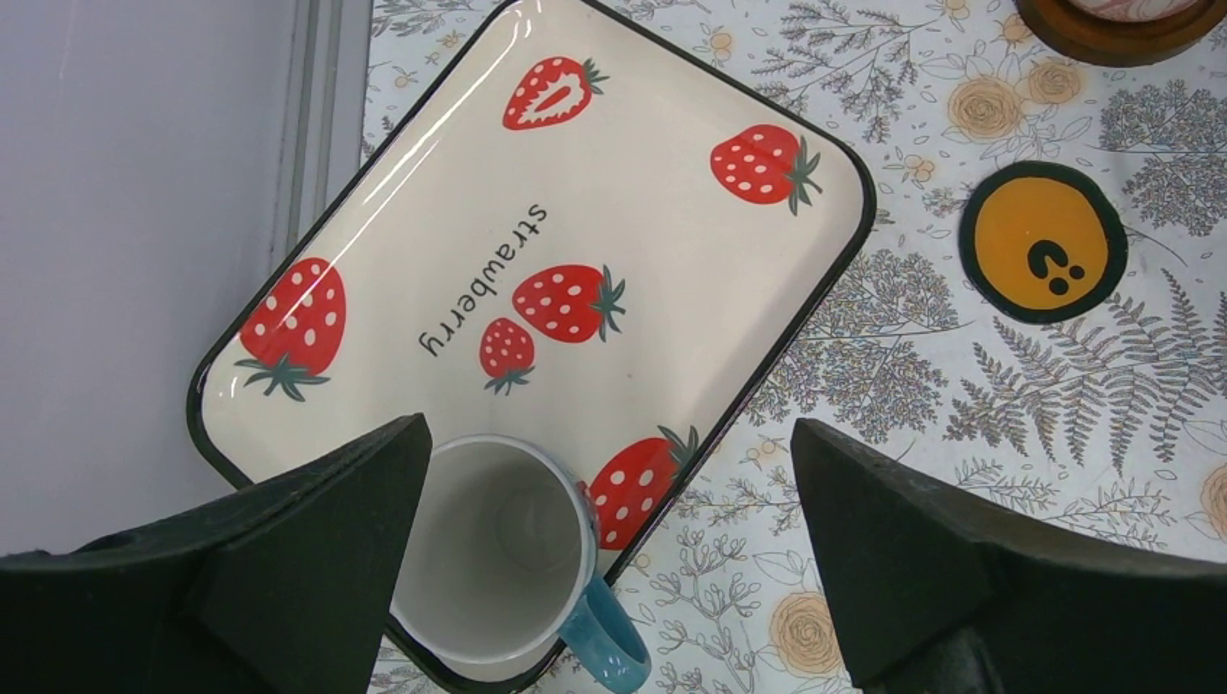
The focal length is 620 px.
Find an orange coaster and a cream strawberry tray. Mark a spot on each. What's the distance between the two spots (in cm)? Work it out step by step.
Orange coaster: at (1041, 230), depth ≈ 33.1 cm
Cream strawberry tray: at (560, 273), depth ≈ 35.9 cm
Gap in the image plane ≈ 26.1 cm
Depth gap = 35.9 − 33.1 = 2.8 cm
Total distance = √(gap in the image plane² + depth gap²) = √(26.1² + 2.8²) = 26.2 cm
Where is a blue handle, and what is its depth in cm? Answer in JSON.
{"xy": [598, 632], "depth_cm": 23.6}
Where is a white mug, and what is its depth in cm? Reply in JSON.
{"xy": [499, 586], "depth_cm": 29.3}
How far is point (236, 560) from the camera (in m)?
0.074
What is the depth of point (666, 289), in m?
0.349
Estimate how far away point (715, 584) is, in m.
0.316
